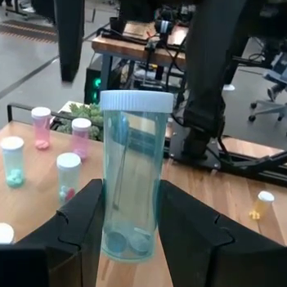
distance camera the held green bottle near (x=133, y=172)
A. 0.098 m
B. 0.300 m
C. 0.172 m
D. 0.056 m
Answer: A
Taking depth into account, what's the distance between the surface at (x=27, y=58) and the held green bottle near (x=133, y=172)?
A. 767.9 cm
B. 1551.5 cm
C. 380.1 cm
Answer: C
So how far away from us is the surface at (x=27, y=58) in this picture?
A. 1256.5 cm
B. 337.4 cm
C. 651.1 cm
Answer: B
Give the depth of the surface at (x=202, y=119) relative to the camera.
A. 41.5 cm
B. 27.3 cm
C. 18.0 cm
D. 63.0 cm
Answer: D
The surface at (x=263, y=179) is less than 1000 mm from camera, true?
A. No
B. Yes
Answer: B
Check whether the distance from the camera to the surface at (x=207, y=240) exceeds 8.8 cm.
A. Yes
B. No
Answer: B
